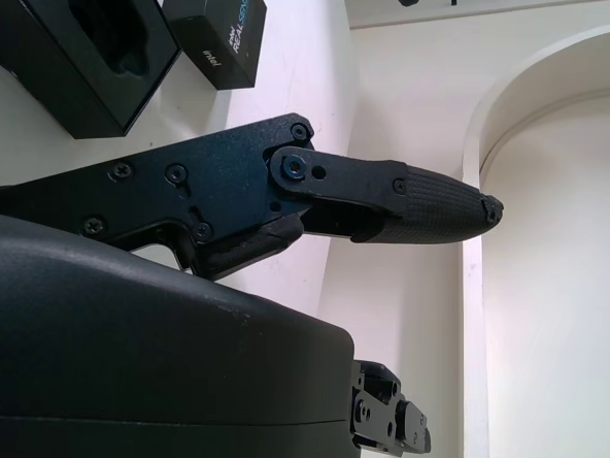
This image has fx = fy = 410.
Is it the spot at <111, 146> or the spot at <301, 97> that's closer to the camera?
spot at <111, 146>
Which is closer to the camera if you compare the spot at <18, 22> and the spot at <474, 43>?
spot at <18, 22>
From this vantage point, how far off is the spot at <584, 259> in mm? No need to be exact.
686
